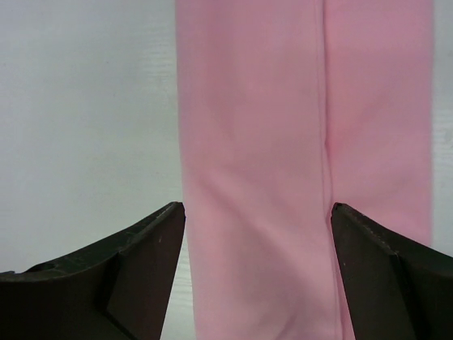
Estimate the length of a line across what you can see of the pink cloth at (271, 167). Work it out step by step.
True size ≈ 16.2 cm
Endpoints: (182, 167), (429, 167)
Size in pixels = 429 − 182 = 247 px
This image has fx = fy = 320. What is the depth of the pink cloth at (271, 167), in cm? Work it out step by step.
Distance from the camera = focal length × true size ÷ size in pixels = 320 × 16.2 ÷ 247 = 21.0 cm
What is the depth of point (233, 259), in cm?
22.1
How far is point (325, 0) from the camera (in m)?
0.20
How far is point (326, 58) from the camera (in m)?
0.20
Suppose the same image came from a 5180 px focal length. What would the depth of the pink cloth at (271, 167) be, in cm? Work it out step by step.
Distance from the camera = focal length × true size ÷ size in pixels = 5180 × 16.2 ÷ 247 = 339.7 cm
